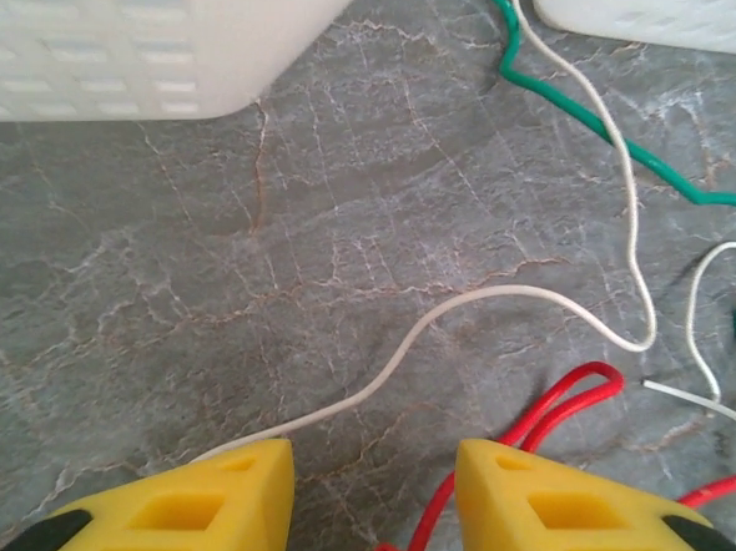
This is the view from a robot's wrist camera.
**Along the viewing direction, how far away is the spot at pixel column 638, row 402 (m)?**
0.131

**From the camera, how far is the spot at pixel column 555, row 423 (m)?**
0.121

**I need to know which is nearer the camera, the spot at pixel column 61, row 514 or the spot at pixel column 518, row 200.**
spot at pixel column 61, row 514

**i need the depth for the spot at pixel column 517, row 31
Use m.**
0.139

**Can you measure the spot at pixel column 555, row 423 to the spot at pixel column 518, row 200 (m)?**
0.058

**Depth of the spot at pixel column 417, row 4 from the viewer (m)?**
0.134

